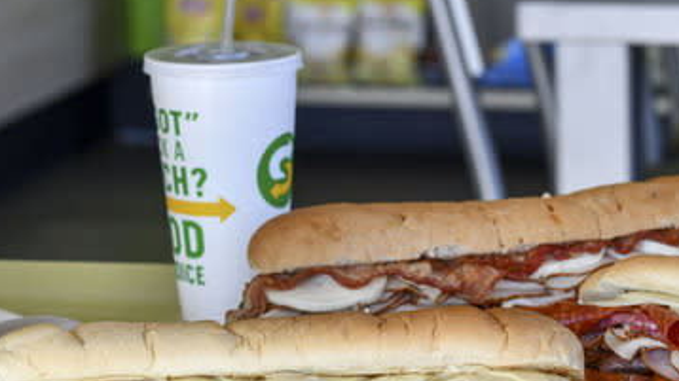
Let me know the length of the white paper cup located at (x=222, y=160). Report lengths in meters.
about 0.16m
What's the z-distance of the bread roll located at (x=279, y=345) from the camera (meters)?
about 1.37m
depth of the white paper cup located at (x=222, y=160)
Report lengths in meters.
about 1.54m
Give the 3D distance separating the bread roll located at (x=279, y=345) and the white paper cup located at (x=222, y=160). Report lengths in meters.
about 0.20m
